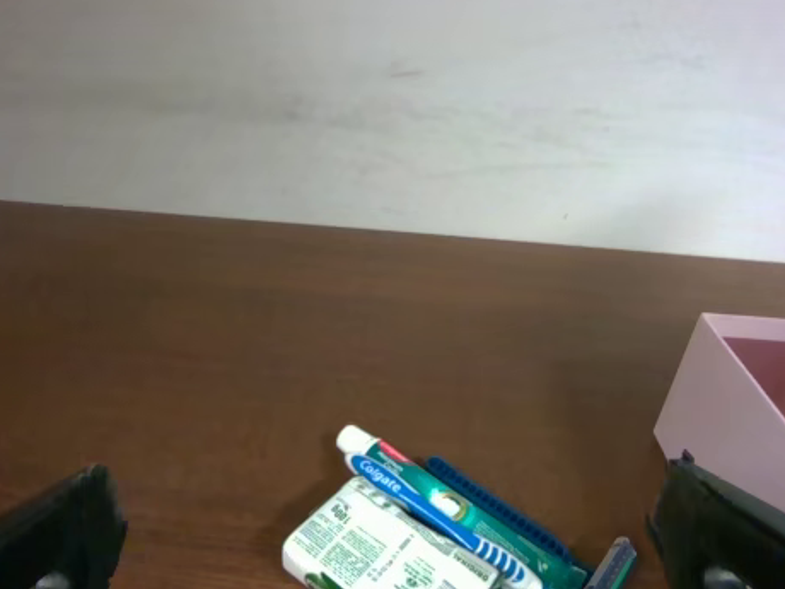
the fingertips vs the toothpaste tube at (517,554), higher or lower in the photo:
higher
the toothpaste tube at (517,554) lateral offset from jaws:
right: 6.0cm
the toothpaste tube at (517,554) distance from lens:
26.2cm
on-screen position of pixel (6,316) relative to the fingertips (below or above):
above
